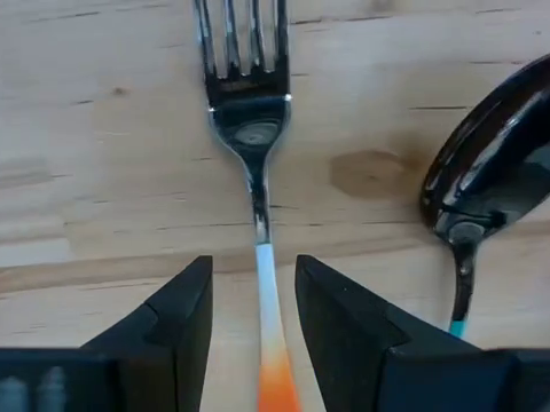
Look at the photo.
Q1. After a 1.3 centimetres push forward along its pointing axis, is the end effector still shy of the fork at (256,218)? (Y/N)
A1. Y

Q2. how far up or down should you move the gripper, in its own frame, to line up on the fork at (256,218)?
A2. up by 0.8 centimetres

